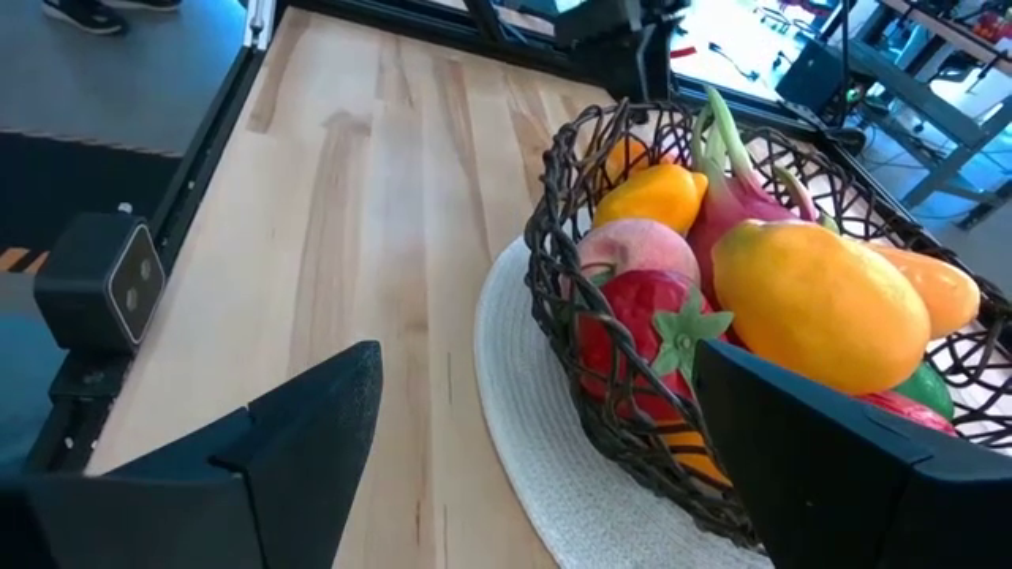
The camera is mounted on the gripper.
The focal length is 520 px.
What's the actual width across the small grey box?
4.6 cm

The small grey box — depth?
19.7 cm

